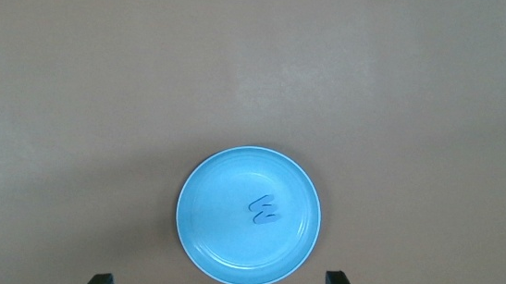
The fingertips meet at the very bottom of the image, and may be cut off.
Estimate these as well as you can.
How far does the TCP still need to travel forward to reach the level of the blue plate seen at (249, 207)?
33.6 centimeters

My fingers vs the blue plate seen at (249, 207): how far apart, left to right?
Right: 2.1 centimeters

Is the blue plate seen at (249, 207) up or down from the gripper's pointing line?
Down

